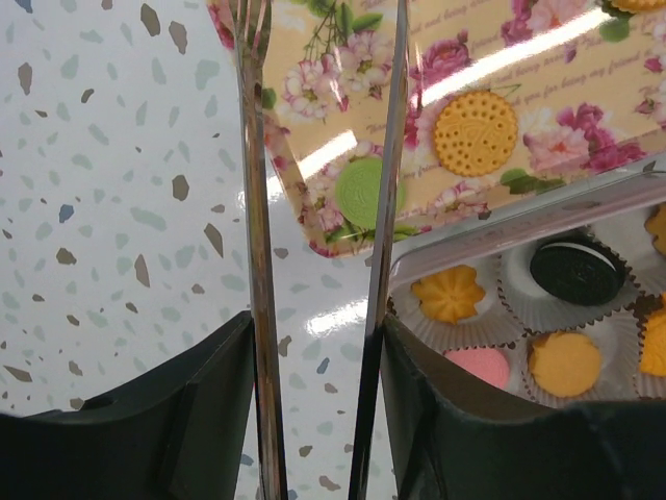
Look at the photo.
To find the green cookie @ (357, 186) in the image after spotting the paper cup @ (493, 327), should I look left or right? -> left
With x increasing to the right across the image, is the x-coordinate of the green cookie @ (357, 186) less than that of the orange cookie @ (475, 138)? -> yes
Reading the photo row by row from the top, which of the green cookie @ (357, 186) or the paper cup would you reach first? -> the green cookie
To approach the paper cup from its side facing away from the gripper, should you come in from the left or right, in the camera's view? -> right
